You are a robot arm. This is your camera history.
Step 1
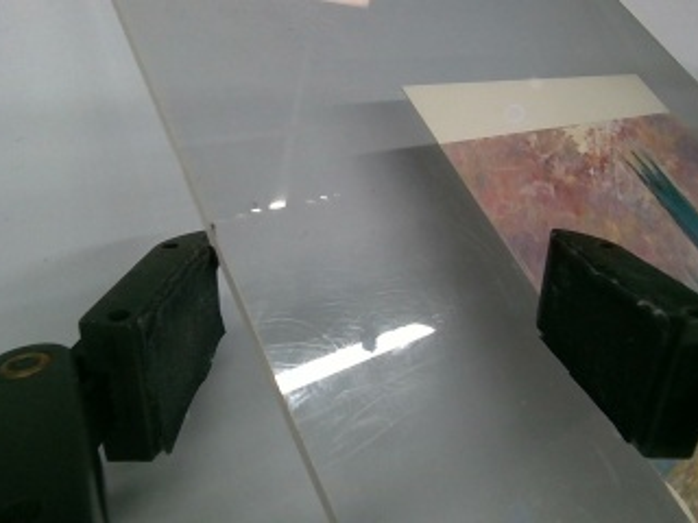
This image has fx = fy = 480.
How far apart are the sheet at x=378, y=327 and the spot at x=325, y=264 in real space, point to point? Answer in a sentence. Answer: That's roughly 0.021 metres.
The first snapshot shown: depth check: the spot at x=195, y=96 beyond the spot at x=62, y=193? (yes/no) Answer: Yes
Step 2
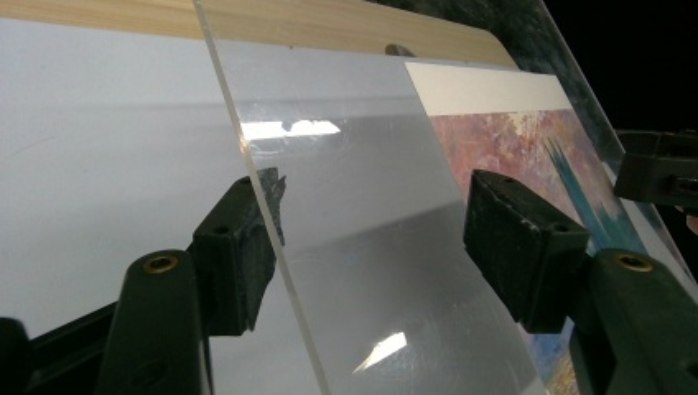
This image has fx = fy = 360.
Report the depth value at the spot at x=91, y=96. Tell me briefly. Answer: Close to 0.162 metres.
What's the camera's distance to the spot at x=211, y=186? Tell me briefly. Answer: Close to 0.171 metres.
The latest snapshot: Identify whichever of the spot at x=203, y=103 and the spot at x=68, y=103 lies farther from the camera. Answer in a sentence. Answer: The spot at x=203, y=103 is farther.
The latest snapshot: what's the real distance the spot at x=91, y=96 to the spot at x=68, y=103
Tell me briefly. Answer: 0.010 metres or so.
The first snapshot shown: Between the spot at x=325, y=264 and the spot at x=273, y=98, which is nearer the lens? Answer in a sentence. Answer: The spot at x=325, y=264 sits closer.
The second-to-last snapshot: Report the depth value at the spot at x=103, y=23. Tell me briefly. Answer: Looks like 0.130 metres.
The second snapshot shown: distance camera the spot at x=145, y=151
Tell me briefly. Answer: Looks like 0.163 metres.
